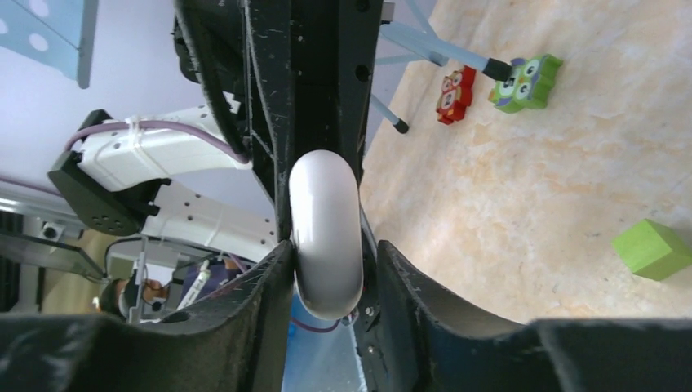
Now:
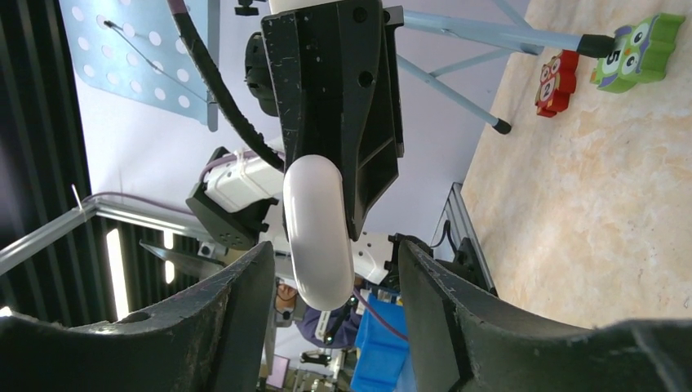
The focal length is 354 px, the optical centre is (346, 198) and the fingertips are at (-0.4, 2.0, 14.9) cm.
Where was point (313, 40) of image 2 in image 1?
[298, 16]
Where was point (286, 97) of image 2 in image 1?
[272, 76]
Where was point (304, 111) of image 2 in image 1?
[293, 96]
